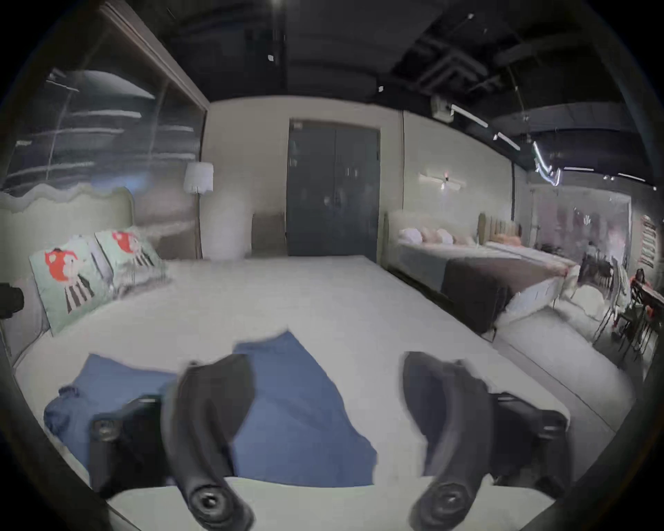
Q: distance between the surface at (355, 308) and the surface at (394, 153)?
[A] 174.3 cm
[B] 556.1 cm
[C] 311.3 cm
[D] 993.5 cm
C
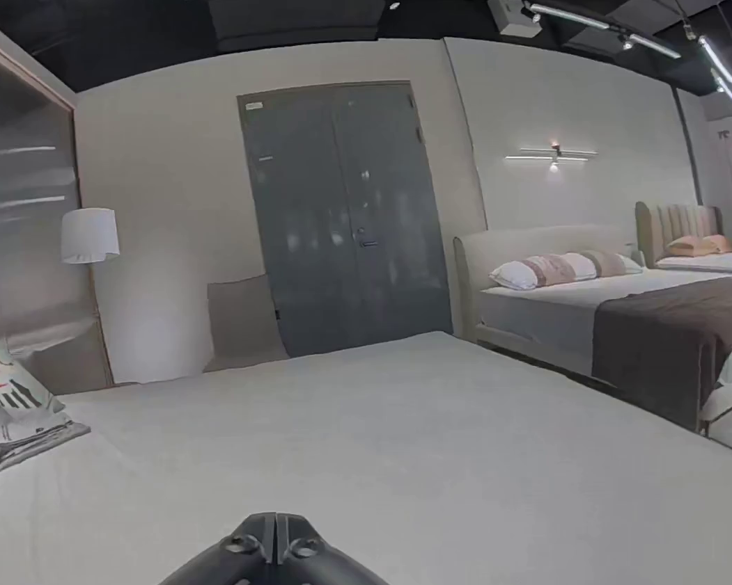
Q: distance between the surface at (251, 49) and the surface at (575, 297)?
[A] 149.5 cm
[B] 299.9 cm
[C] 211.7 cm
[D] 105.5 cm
B
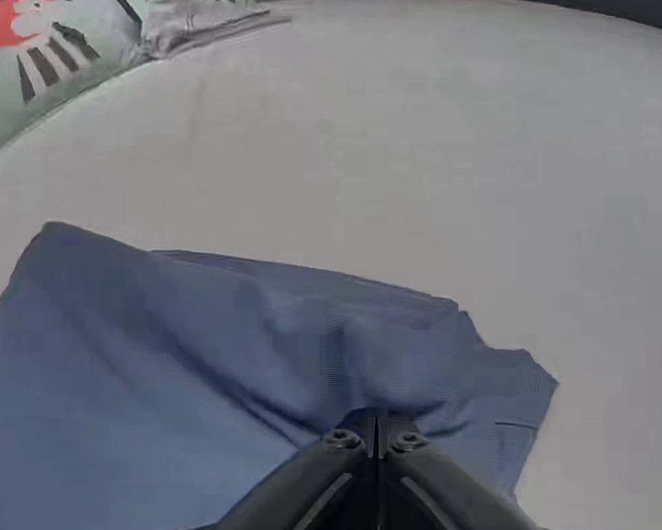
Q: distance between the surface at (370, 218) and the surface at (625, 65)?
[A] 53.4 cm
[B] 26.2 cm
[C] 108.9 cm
A
